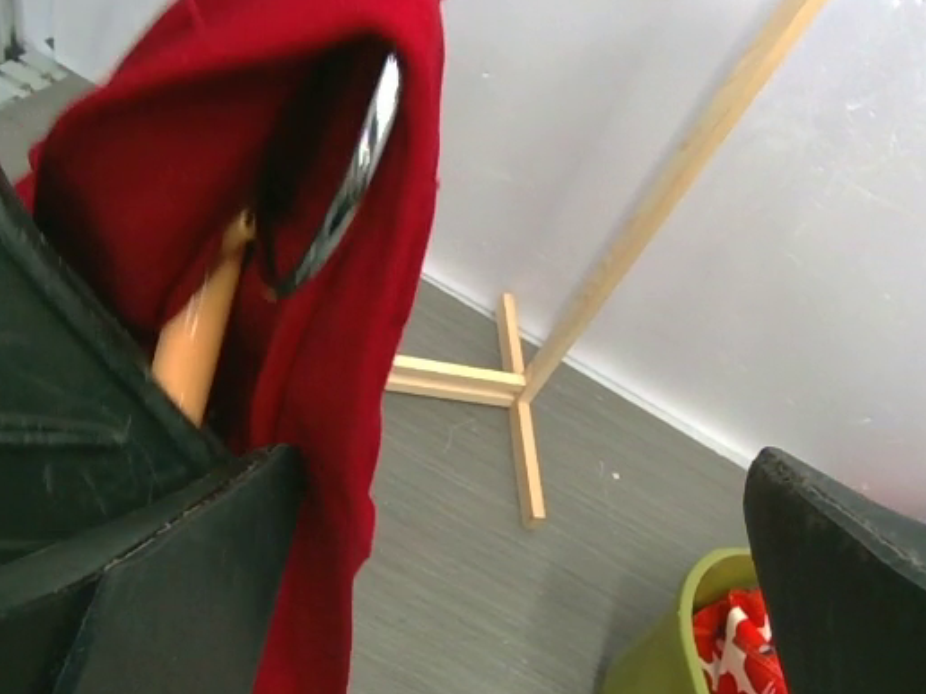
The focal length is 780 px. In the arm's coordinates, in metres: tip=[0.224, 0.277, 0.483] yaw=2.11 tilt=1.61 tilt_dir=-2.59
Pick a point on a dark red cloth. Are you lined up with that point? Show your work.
Dark red cloth: pixel (135, 187)
Going straight down, the gripper lands: below the picture
Gap right in the picture ≈ -0.073 m
Gap up in the picture ≈ 0.011 m
Picture right, in the arm's axes = (cos(yaw), sin(yaw)) = (cos(2.11), sin(2.11)) = (-0.513, 0.858)
Picture up, in the arm's axes = (-sin(yaw), cos(yaw)) = (-0.858, -0.513)
Move = gap right × picture right + gap up × picture up = -0.073 × (-0.513, 0.858) + 0.011 × (-0.858, -0.513) = (0.028, -0.068) m
New position = tip + move = (0.224, 0.277) + (0.028, -0.068) = (0.252, 0.209) m
Distance to move = √(0.028² + (-0.068)²) = 0.074 m
Lined up (within 0.02 m)? 0.074 ≥ 0.02, so no
